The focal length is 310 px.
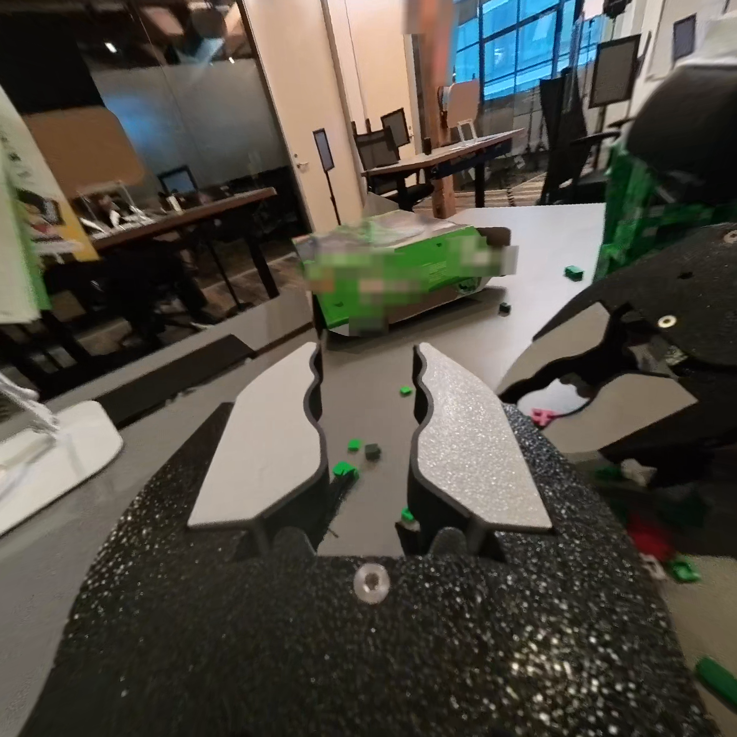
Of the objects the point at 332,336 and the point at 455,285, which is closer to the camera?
the point at 455,285

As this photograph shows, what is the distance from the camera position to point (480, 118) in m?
4.33

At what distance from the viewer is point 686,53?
285.9cm

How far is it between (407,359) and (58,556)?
1.019 feet

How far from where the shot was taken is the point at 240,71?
306.9 cm

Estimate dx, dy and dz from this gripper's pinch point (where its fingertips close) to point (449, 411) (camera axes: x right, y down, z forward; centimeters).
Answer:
(2.3, 2.2, -5.4)

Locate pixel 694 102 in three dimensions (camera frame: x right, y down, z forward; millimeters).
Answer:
(85, -69, 81)

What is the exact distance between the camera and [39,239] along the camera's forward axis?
0.24 m

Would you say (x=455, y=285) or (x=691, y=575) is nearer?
(x=691, y=575)

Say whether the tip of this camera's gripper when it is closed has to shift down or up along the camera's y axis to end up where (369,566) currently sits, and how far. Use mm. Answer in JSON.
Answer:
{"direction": "down", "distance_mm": 42}

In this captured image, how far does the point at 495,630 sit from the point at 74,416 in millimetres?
479

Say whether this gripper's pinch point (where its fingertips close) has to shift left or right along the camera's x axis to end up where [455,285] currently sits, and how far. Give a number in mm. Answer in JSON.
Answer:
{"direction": "right", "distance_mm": 103}

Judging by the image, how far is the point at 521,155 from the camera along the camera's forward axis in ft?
14.04

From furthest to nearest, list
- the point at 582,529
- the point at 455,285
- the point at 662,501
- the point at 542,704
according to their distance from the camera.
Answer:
the point at 455,285
the point at 662,501
the point at 582,529
the point at 542,704

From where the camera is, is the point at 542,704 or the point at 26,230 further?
the point at 26,230

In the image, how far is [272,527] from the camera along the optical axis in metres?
0.06

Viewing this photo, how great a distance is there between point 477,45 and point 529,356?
6.30 m

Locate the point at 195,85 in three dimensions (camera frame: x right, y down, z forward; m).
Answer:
(-1.624, -2.656, 2.898)

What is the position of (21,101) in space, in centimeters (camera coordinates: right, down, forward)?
(-107.4, -82.8, 95.7)

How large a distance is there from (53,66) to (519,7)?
5.64 metres

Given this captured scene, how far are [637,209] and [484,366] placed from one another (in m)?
0.18

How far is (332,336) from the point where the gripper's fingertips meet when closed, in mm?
261

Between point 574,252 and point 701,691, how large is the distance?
0.48 m

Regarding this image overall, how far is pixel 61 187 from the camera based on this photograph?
1.10m

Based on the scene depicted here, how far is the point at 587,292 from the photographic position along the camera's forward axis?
17.9 centimetres

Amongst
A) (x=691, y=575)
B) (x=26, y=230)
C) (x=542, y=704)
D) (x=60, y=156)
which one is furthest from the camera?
(x=60, y=156)

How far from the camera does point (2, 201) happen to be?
0.728 ft
